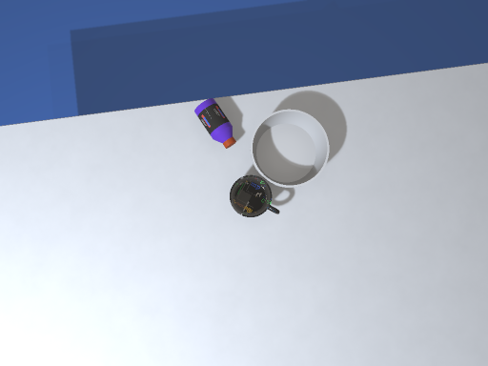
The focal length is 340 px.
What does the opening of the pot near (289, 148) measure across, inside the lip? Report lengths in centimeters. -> 16.7
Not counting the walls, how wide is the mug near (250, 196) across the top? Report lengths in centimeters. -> 8.5
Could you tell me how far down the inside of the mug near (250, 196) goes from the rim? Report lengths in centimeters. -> 7.3
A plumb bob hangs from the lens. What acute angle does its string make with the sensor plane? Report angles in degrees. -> 86
